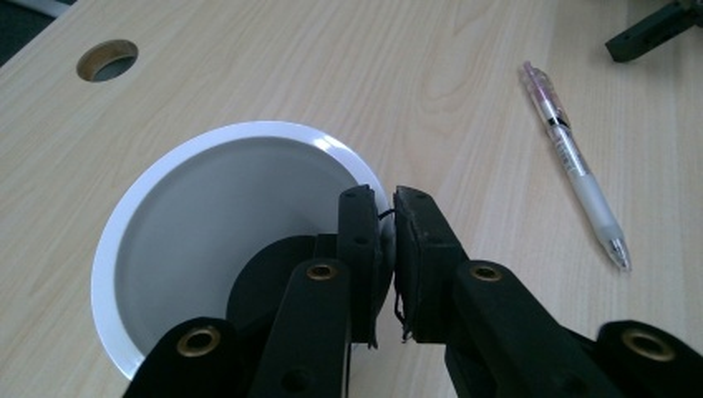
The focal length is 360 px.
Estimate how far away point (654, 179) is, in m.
0.208
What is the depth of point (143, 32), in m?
0.305
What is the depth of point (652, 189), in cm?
20.5
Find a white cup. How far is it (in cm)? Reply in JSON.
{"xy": [166, 216], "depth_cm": 10.2}
